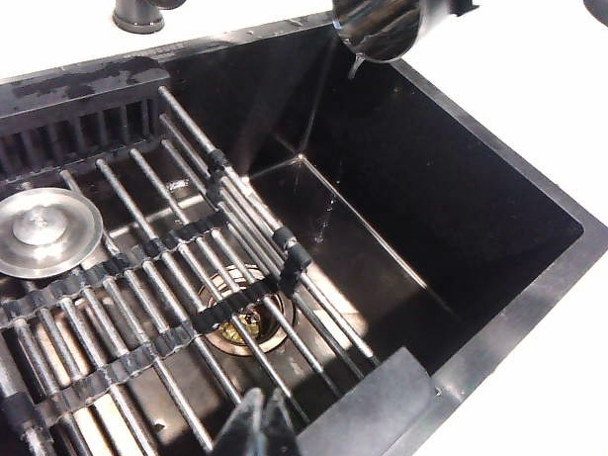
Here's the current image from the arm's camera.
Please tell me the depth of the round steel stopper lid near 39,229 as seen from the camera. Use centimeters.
about 34.5 cm

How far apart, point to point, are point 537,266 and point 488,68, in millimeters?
about 270 mm

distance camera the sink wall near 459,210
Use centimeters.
about 50.3 cm

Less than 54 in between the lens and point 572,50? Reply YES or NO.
YES

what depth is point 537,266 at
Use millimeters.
about 417 mm

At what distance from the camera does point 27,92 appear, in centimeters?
about 35.4 cm

